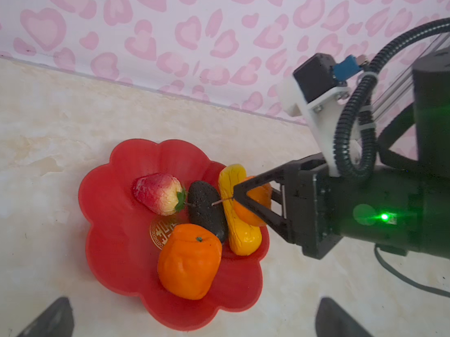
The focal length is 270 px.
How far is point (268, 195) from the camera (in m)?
0.302
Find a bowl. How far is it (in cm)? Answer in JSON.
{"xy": [115, 251], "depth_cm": 31.4}
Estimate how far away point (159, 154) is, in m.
0.420
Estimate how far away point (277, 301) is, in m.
0.381
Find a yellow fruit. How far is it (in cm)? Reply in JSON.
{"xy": [241, 235], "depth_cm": 35.5}
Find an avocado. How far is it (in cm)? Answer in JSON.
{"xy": [205, 209], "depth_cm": 37.7}
